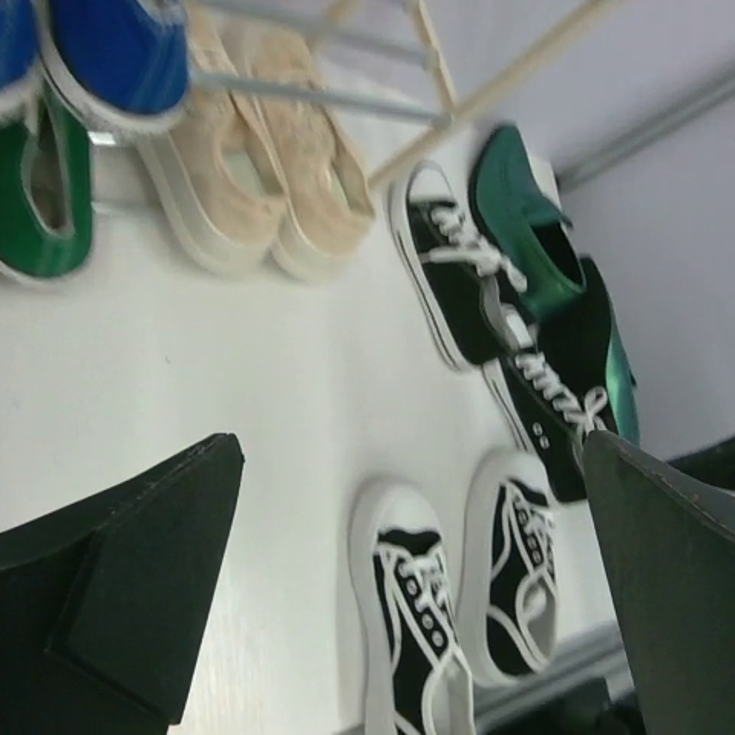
Of the beige shoe seen at (x=216, y=172) and the blue sneaker seen at (x=114, y=54), the fingertips are closer to the blue sneaker.
